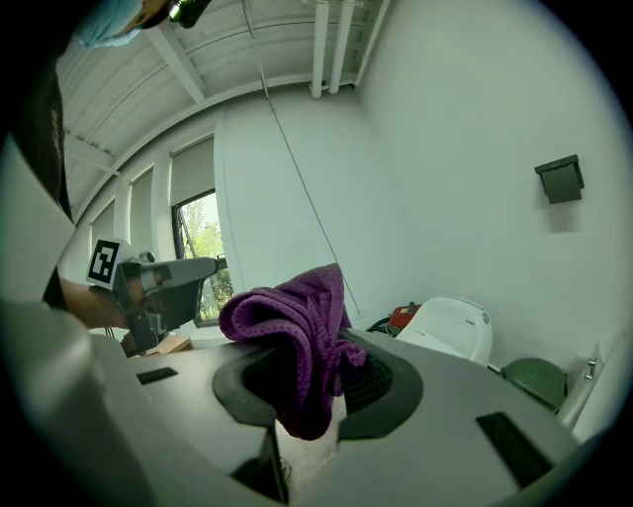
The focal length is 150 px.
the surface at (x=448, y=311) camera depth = 0.549 metres
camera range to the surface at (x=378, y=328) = 1.103 metres
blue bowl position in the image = not in frame
